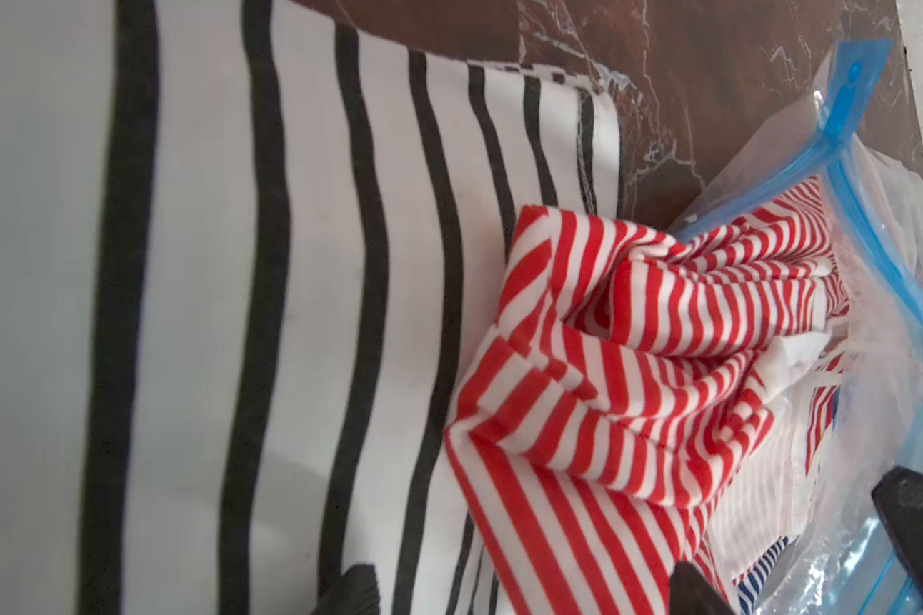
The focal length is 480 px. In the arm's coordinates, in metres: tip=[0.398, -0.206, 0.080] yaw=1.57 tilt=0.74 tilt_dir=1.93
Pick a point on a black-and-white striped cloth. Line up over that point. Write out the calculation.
Black-and-white striped cloth: pixel (207, 259)
Where the gripper would land: (518, 586)
Gap right in the picture: about -0.042 m
Gap up in the picture: about 0.063 m
Picture right, in the arm's axes = (cos(yaw), sin(yaw)) = (cos(1.57), sin(1.57)) = (0.001, 1.000)
Picture up, in the arm's axes = (-sin(yaw), cos(yaw)) = (-1.000, 0.001)
Move = gap right * picture right + gap up * picture up = -0.042 * (0.001, 1.000) + 0.063 * (-1.000, 0.001) = (-0.063, -0.042) m
Target = tip + move = (0.398, -0.206) + (-0.063, -0.042) = (0.335, -0.248) m
Length of the move = sqrt((-0.063)^2 + (-0.042)^2) = 0.076 m
Lined up already (within 0.02 m)? 0.076 >= 0.02, so no
